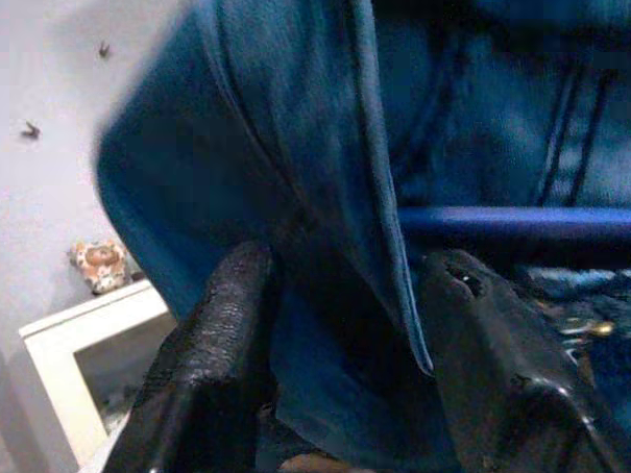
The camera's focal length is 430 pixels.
Camera distance of the spot at 510,302?
A. 7.2 centimetres B. 30.6 centimetres C. 14.9 centimetres
A.
The spot at 462,204 is how far from the camera?
A. 11.2 centimetres B. 15.7 centimetres
A.
Which sits in front relative to the camera, the spot at 501,68 or the spot at 259,292?
A. the spot at 501,68 B. the spot at 259,292
B.
Of the spot at 79,409 and the spot at 484,209, which has the smaller depth?
A. the spot at 79,409 B. the spot at 484,209
B.
what is distance of the spot at 544,242 to the camera
A. 10.6 centimetres B. 18.6 centimetres
A.
What is the Euclidean distance between the spot at 544,242 and the spot at 462,204 in centimeters?
2.2 centimetres.
Give an estimate of the distance between the spot at 259,292 and the spot at 501,68.
A. 27.7 centimetres B. 14.9 centimetres C. 8.1 centimetres D. 51.2 centimetres
C.
